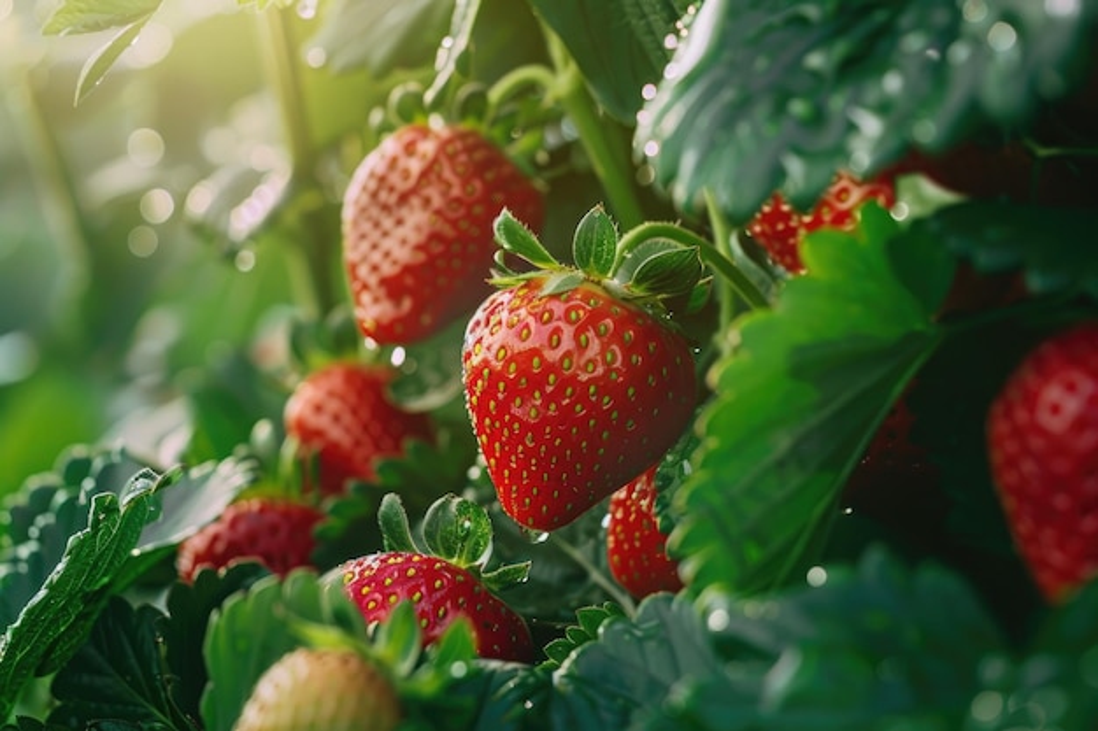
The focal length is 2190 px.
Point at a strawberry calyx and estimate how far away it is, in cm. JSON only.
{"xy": [606, 260], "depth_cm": 31.4}
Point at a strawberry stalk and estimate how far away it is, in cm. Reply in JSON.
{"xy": [595, 135], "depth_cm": 35.3}
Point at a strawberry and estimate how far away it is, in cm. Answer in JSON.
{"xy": [574, 379], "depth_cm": 30.6}
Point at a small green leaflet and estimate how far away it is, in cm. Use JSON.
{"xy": [805, 402], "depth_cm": 25.7}
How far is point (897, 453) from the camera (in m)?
0.290
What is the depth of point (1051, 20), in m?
0.237
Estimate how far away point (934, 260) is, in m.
0.255
